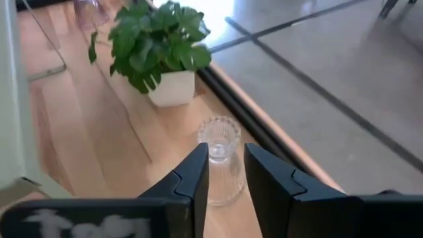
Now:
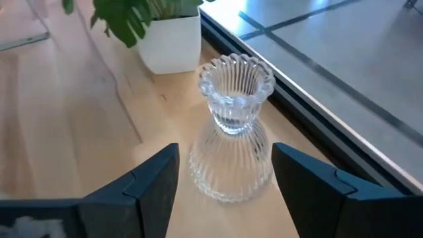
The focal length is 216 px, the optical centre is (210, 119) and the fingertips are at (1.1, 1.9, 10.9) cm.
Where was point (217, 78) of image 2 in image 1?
[208, 132]
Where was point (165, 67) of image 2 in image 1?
[167, 102]
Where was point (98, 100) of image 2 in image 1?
[114, 127]
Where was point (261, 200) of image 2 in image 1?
[236, 204]
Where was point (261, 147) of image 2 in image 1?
[234, 168]
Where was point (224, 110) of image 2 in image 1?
[213, 153]
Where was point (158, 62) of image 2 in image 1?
[162, 99]
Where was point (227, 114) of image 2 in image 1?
[215, 155]
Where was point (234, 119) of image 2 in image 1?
[219, 157]
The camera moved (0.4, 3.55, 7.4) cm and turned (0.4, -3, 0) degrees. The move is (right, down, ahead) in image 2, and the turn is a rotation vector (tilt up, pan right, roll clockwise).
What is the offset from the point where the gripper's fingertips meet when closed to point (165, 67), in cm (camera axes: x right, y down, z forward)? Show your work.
In image 1: (167, 102)
Lens distortion: small
Without the rotation = (167, 102) rotated by (-0.4, 3, 0) degrees = (179, 104)
Disparity in y = 104 - 67 = 37 px
Pixels from centre = 104 - 119 = -15 px
Depth = (focal length * move down - pixels from centre * move ahead) / disparity = (216 * 3.55 - (-15) * 7.4) / 37 = (766.8 - (-111)) / 37 = 877.8 / 37 = 23.7 cm
Right of the camera = (x - centre x) * depth / focal length = (165 - 210) * 23.7 / 216 = -4.9 cm
Down from the camera = (y - centre y) * depth / focal length = (67 - 119) * 23.7 / 216 = -5.7 cm
Offset = (right, down, depth) - fingertips = (-4.9, -5.7, 23.7) - (1.1, 1.9, 10.9) = (-6.0, -7.6, 12.8) cm
If I closed now, would that point be between the fingertips? no
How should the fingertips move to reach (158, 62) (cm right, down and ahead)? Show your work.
In image 1: (162, 99)
Lens distortion: small
Without the rotation = (162, 99) rotated by (-0.4, 3, 0) degrees = (174, 101)
Disparity in y = 101 - 62 = 39 px
Pixels from centre = 101 - 119 = -18 px
Depth = (focal length * move down - pixels from centre * move ahead) / disparity = (216 * 3.55 - (-18) * 7.4) / 39 = (766.8 - (-133.2)) / 39 = 900 / 39 = 23.1 cm
Right of the camera = (x - centre x) * depth / focal length = (158 - 210) * 23.1 / 216 = -5.6 cm
Down from the camera = (y - centre y) * depth / focal length = (62 - 119) * 23.1 / 216 = -6.1 cm
Offset = (right, down, depth) - fingertips = (-5.6, -6.1, 23.1) - (1.1, 1.9, 10.9) = (-6.7, -8.0, 12.2) cm
If I closed now, would that point be between the fingertips? no
